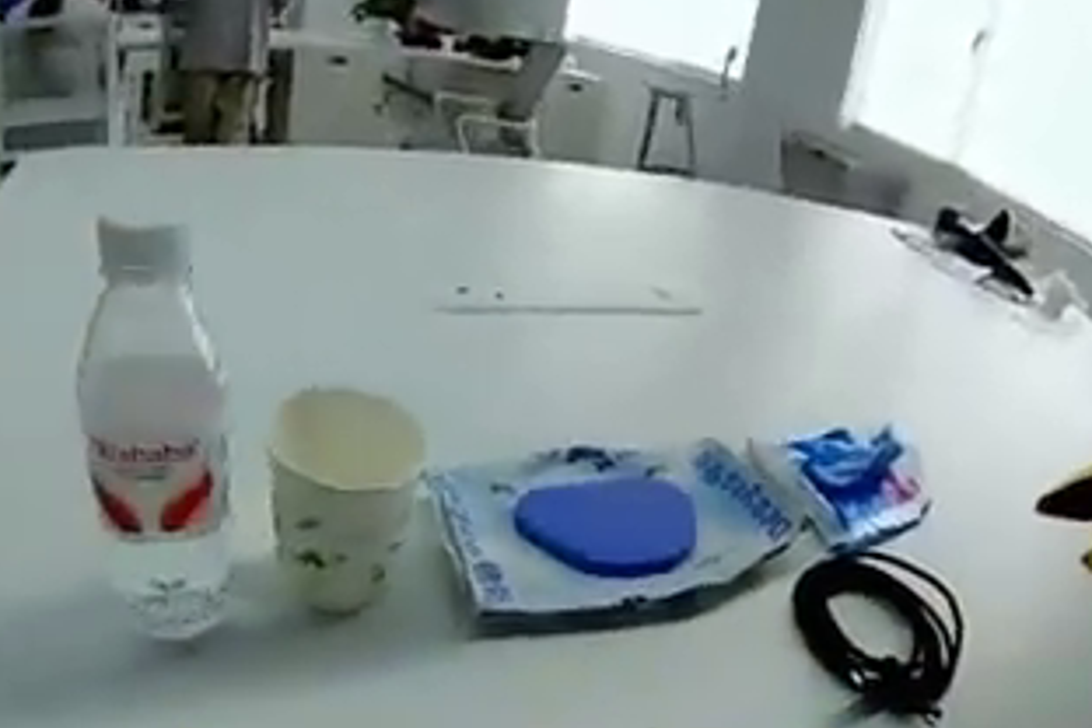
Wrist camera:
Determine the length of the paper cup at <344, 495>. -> ~99 millimetres
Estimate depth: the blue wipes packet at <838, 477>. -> ~448 millimetres
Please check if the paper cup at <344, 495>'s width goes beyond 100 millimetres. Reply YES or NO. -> NO
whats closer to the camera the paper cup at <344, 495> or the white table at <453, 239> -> the paper cup
